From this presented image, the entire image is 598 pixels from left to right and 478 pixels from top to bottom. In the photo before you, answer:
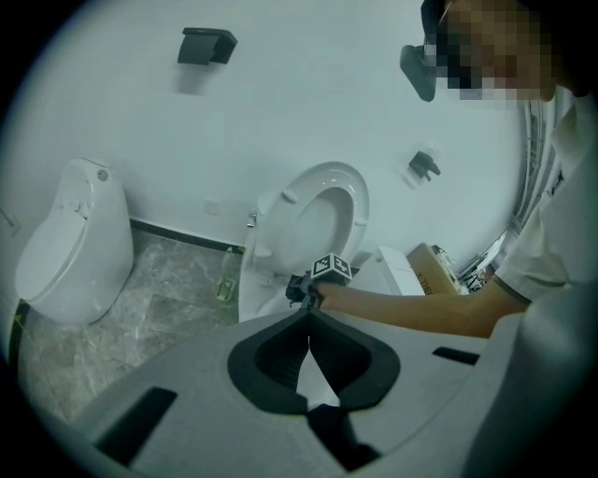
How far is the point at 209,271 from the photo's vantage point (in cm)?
77.9

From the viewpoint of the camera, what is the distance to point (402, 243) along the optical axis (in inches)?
45.30

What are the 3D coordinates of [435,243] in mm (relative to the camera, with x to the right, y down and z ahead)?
(1489, 45, 1260)

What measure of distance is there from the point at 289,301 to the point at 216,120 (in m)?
0.766

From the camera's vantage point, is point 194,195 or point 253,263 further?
point 194,195

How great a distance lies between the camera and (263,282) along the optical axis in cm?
45.5

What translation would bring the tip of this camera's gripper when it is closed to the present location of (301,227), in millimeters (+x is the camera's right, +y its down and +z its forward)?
(-17, -91, 335)

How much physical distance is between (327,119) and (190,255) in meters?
1.080

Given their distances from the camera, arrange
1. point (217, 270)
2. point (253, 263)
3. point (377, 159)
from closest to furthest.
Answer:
1. point (253, 263)
2. point (377, 159)
3. point (217, 270)

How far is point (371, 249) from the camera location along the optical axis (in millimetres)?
1147

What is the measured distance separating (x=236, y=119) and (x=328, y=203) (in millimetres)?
501

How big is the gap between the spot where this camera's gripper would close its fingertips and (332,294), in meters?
0.220

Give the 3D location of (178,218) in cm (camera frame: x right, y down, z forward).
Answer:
(-75.9, -12.4, 68.9)

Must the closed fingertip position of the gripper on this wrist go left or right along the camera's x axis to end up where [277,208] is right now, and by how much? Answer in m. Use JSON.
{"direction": "left", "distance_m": 0.081}

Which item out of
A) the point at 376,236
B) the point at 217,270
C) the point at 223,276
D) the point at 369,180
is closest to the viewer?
the point at 223,276

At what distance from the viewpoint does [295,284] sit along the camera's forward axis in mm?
412

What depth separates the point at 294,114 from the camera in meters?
0.453

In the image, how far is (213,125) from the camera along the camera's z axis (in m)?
0.423

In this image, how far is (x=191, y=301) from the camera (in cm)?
61.6

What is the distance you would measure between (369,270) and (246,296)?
84.8 centimetres

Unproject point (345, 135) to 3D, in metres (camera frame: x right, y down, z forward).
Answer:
(0.181, -0.460, 0.532)

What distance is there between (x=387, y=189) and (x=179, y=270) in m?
1.340

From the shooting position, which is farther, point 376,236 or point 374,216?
point 376,236

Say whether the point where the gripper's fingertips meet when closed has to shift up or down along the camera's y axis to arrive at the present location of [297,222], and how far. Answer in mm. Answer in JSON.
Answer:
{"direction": "up", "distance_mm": 105}

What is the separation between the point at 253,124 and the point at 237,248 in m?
0.743

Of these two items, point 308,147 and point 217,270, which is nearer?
point 308,147

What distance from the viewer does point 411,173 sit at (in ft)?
2.224
